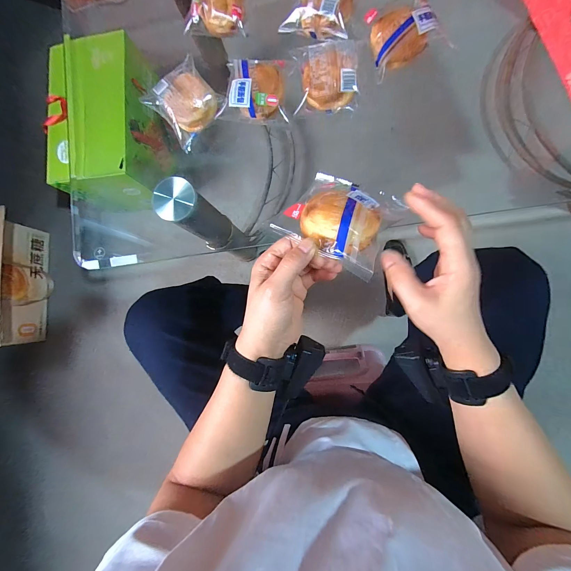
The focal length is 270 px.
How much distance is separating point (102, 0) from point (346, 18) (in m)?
1.186

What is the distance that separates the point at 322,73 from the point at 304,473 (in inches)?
19.53

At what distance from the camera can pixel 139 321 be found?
45.5cm

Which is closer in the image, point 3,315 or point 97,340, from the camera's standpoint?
point 3,315

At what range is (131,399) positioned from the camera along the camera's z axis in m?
1.069

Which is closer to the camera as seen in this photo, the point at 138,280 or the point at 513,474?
the point at 513,474

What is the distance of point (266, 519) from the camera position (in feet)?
0.670

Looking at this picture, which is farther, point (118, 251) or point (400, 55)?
point (118, 251)

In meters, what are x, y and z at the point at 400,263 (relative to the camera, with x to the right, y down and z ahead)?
(0.108, -0.021, 0.256)

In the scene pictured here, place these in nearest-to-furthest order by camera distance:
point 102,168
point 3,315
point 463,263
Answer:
point 463,263 < point 102,168 < point 3,315

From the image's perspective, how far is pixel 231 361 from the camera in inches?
10.82

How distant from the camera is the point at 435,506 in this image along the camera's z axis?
0.217 meters

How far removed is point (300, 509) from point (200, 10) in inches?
26.39

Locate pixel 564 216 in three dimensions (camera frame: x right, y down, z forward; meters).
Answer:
(0.798, -0.196, 0.782)

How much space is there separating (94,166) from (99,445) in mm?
964

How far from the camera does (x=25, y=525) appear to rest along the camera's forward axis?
89.3 centimetres

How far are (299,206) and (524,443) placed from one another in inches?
11.68

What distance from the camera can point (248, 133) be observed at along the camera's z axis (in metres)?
0.891

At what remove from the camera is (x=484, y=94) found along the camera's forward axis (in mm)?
835

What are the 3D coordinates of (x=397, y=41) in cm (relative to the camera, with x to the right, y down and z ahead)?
(15.9, -34.6, 38.8)

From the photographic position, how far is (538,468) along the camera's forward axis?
0.795ft

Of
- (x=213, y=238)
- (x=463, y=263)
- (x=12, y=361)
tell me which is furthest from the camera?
(x=12, y=361)

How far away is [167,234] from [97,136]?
370 millimetres
